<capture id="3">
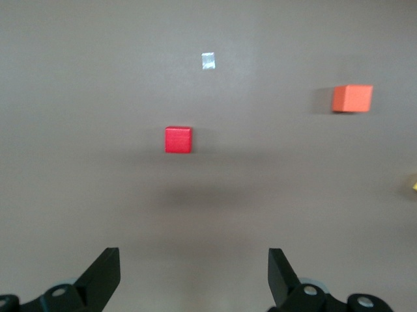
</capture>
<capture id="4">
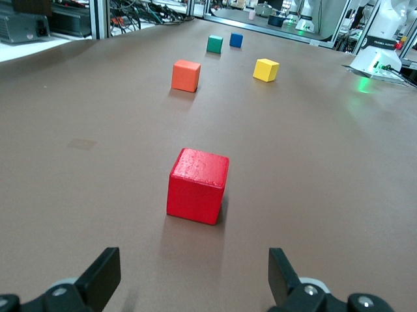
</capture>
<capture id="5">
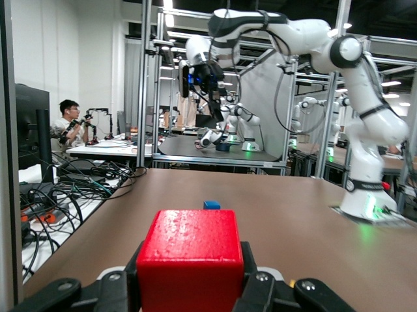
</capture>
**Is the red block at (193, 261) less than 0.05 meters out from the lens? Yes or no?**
no

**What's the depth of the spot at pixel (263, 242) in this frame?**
around 0.732 meters

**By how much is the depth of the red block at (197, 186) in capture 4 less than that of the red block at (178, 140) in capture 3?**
0.265 meters

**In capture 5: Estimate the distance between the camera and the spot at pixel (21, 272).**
around 0.394 meters

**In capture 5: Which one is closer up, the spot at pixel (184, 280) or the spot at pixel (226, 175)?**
the spot at pixel (184, 280)

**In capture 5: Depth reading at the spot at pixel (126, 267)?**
around 0.126 meters

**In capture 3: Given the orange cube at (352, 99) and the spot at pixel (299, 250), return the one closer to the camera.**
the orange cube at (352, 99)

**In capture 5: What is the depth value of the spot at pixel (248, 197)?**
around 1.164 meters

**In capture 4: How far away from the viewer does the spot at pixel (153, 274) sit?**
around 0.191 meters

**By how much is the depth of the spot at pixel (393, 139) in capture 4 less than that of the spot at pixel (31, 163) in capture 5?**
0.478 meters

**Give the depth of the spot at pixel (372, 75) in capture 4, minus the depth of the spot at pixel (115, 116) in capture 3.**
0.549 meters

